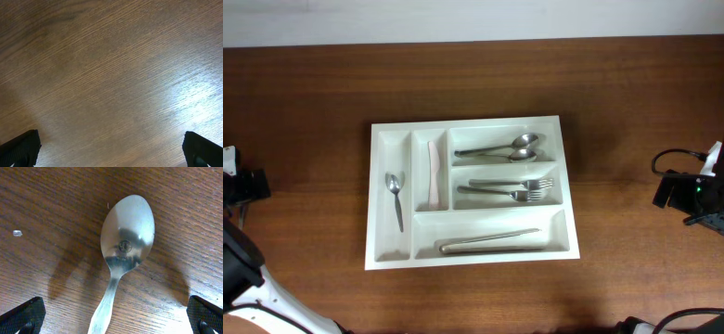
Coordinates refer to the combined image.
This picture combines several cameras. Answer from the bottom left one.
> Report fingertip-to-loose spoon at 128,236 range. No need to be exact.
4 cm.
